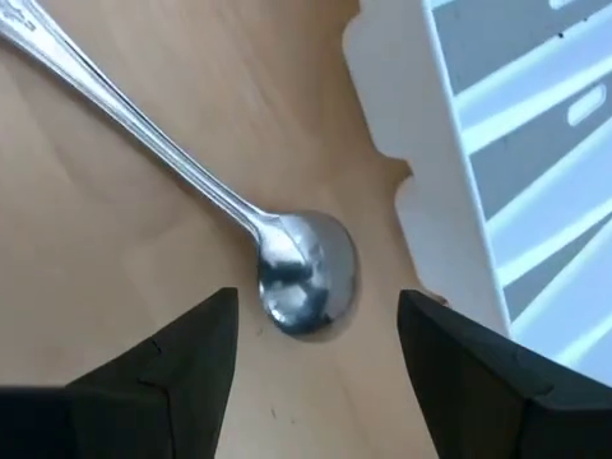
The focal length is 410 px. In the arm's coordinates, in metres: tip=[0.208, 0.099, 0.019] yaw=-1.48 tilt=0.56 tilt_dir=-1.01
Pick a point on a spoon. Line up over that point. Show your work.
Spoon: at (306, 267)
Where the gripper would land: (273, 280)
Gap right in the picture ≈ 0.011 m
Gap up in the picture ≈ 0.004 m
Picture right, in the arm's axes = (cos(yaw), sin(yaw)) = (cos(-1.48), sin(-1.48)) = (0.091, -0.996)
Picture up, in the arm's axes = (-sin(yaw), cos(yaw)) = (0.996, 0.091)
Move = gap right · picture right + gap up · picture up = 0.011 · (0.091, -0.996) + 0.004 · (0.996, 0.091) = (0.005, -0.011) m
Goal = tip + move = (0.208, 0.099) + (0.005, -0.011) = (0.213, 0.088) m
Length of the move = √(0.005² + (-0.011)²) = 0.012 m
Already lined up (within 0.02 m)? 0.012 < 0.02, so yes
